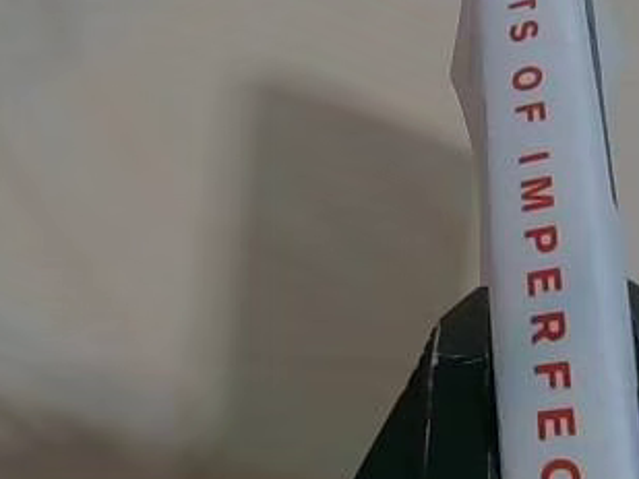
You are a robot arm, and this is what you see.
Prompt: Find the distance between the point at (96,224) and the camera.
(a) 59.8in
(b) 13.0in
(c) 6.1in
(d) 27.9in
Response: b

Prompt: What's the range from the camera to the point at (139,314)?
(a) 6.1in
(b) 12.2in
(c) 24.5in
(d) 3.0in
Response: b

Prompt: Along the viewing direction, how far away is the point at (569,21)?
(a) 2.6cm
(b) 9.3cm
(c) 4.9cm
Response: b

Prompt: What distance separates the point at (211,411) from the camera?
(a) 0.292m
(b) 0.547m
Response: a

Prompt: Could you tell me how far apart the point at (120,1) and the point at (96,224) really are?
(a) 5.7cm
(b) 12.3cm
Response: b

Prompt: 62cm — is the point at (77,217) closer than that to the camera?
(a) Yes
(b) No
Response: a

